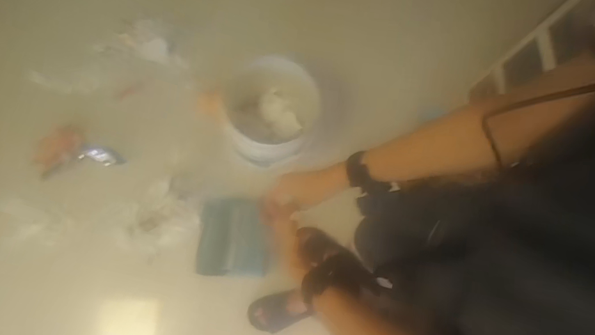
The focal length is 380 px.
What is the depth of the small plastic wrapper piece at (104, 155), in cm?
137.7
